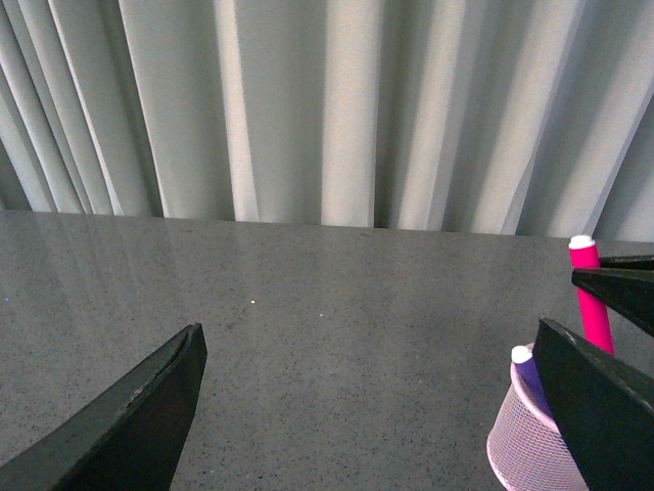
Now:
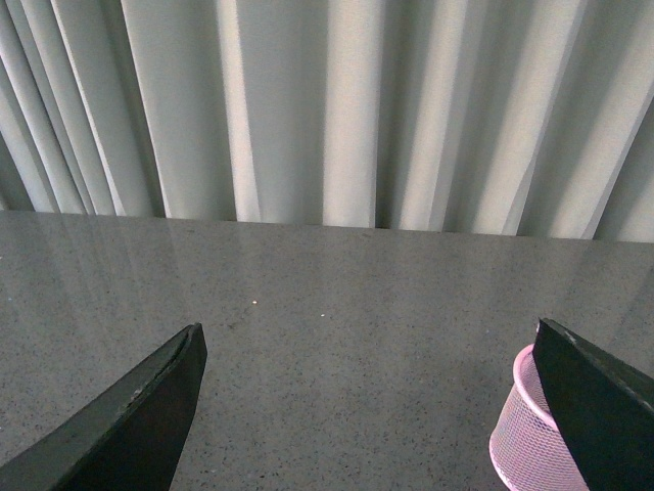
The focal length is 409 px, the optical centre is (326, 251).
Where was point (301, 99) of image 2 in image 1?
[300, 99]
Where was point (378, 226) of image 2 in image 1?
[377, 226]
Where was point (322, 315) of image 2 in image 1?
[321, 315]
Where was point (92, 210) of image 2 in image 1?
[90, 209]
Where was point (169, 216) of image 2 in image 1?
[167, 216]
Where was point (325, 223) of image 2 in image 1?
[324, 223]
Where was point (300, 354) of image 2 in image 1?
[299, 354]
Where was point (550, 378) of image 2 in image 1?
on the gripper
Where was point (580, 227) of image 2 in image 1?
[579, 227]
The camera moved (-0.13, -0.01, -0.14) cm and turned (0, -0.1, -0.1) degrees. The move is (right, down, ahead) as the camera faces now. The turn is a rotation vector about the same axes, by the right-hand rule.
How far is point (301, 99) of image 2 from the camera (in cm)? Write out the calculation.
Match in image 1: (300, 99)
Lens distortion: small
Corrected for the turn = (300, 99) rotated by (0, 0.1, 0.1) degrees = (301, 99)
Shift in x = 301 − 301 = 0 px, too small to triangulate
Estimated depth ≈ 59.5 cm
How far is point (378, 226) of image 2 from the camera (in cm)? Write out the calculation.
Match in image 1: (377, 226)
Lens distortion: small
Corrected for the turn = (377, 226) rotated by (0, 0.1, 0.1) degrees = (378, 226)
Shift in x = 378 − 378 = 0 px, too small to triangulate
Estimated depth ≈ 71.7 cm
